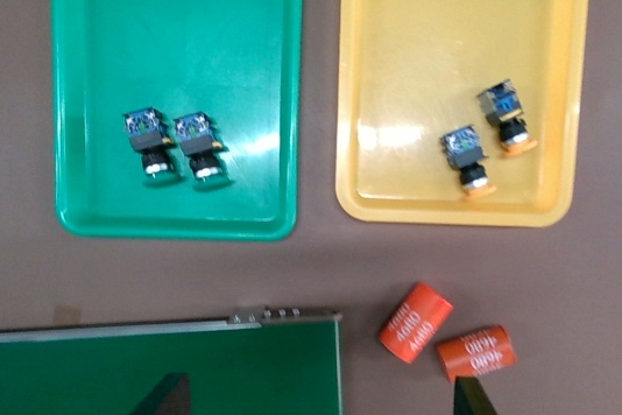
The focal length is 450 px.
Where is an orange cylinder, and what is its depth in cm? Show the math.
Location: (424, 309)
Edge pixels: (392, 352), (437, 293)
Apparent size = sqrt((437 - 392)^2 + (352 - 293)^2) = 74 px
Physical size ≈ 8.2 cm
Distance from the camera = focal length * physical size / apparent size = 450 * 8.2 / 74 = 49.9 cm
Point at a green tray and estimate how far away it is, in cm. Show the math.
Location: (181, 28)
Edge pixels: (54, 90), (297, 90)
Apparent size = 297 - 54 = 243 px
Physical size ≈ 25.2 cm
Distance from the camera = focal length * physical size / apparent size = 450 * 25.2 / 243 = 46.7 cm
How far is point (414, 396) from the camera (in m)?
0.542
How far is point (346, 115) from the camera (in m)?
0.487
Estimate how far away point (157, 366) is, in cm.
44.6
